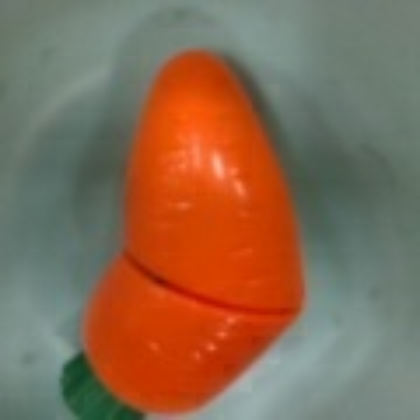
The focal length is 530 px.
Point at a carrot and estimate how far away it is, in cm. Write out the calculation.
Position in the image: (204, 274)
Endpoints: (126, 218), (298, 266)
Apparent size = √((298 − 126)² + (266 − 218)²) = 179 px
True size ≈ 3.2 cm
Distance = focal length × true size / apparent size = 530 × 3.2 / 179 = 9.5 cm
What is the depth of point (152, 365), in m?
0.095
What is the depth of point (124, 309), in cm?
9.6
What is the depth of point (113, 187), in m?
0.118
